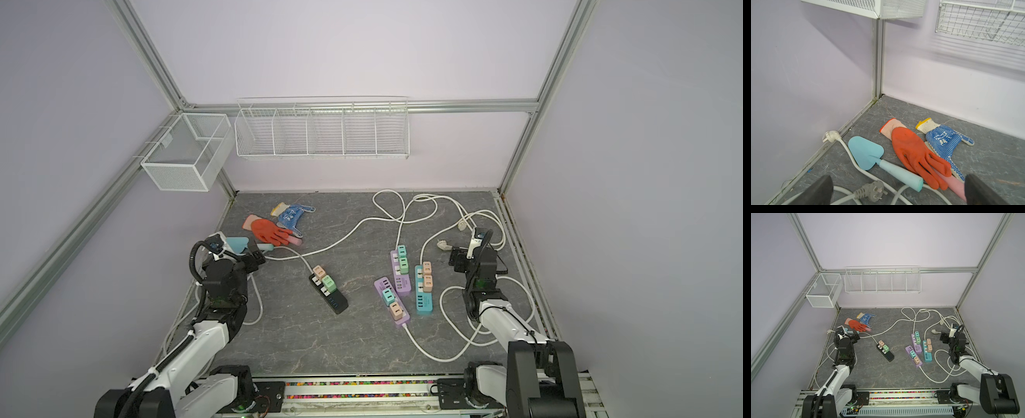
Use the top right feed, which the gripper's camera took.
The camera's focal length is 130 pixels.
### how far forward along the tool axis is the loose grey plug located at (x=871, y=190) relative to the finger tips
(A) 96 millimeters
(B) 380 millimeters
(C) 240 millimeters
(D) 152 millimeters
(A) 96 millimeters

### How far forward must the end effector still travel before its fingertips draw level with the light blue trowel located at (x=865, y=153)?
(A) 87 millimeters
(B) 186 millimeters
(B) 186 millimeters

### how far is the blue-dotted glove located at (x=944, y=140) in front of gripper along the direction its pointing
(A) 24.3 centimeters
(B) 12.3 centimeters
(A) 24.3 centimeters

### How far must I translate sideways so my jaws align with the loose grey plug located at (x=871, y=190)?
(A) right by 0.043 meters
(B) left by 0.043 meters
(B) left by 0.043 meters

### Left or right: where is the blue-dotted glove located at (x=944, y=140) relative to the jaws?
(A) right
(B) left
(A) right

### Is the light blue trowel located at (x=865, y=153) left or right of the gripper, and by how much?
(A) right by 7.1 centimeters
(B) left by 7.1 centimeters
(B) left by 7.1 centimeters

